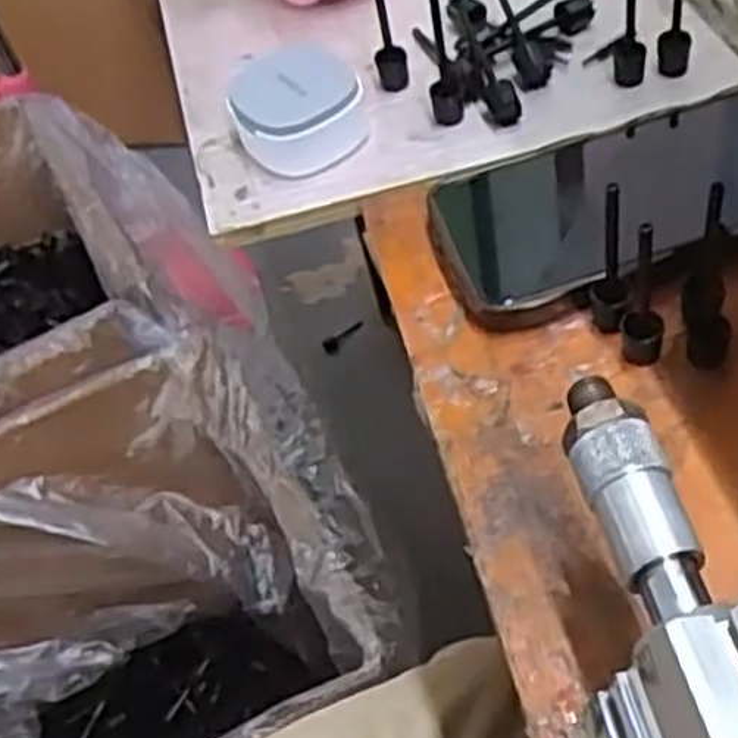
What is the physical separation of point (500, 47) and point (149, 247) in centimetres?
63.2

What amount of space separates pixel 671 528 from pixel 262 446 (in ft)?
1.602

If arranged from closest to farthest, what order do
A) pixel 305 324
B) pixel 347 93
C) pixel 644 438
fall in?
pixel 644 438, pixel 347 93, pixel 305 324

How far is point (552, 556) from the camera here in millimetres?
330

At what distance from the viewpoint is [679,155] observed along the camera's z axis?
1.632 ft

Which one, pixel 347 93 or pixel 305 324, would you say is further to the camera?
pixel 305 324

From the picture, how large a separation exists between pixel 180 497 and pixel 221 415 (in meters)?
0.104

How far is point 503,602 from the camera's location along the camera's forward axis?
0.324m

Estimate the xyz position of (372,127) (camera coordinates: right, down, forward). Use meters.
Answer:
(0.003, -0.107, 0.474)

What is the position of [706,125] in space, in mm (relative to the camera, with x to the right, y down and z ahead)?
(160, -115, 487)

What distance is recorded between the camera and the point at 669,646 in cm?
21.1

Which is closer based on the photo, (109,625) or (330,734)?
(330,734)

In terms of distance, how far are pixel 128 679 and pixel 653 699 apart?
0.808m

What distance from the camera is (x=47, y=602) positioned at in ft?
2.830

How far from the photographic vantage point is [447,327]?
39.6 cm

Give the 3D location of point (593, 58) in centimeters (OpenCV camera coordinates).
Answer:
(10.4, -14.3, 48.1)

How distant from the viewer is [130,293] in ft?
2.773

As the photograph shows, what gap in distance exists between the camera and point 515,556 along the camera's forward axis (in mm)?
332

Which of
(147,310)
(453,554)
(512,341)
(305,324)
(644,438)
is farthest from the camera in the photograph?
(305,324)

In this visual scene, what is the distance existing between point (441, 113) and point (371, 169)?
0.040 meters

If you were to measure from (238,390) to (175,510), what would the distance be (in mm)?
142

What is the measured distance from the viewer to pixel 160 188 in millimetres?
1061
